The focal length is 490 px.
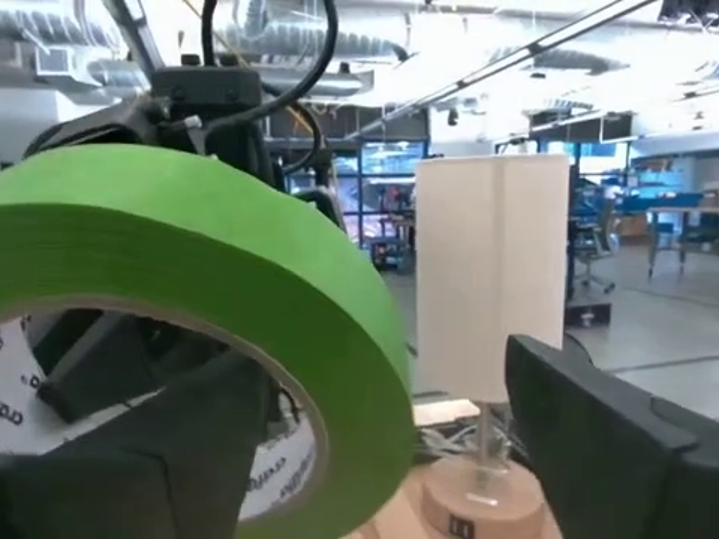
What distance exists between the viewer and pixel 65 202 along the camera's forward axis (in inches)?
2.95

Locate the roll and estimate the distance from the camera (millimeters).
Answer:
(170, 256), 78 millimeters

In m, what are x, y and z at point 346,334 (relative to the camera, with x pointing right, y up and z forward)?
(-0.002, -0.012, 0.088)

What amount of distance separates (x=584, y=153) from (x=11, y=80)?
18.071 ft

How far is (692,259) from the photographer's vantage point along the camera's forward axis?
17.772ft

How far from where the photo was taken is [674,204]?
4.951 metres

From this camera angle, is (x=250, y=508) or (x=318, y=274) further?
(x=250, y=508)

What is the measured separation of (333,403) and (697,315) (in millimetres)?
5597

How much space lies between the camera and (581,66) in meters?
4.715

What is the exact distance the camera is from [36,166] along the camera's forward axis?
0.276 feet

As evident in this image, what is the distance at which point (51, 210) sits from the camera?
0.075 meters

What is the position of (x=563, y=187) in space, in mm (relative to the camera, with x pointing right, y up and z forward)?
(197, 79, 475)

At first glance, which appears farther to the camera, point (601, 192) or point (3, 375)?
point (601, 192)

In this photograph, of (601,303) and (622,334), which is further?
(601,303)

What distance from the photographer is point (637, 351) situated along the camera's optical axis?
3719mm

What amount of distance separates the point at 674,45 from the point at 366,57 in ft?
9.486

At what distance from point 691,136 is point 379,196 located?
10.244ft

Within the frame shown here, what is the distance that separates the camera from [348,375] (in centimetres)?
9.4
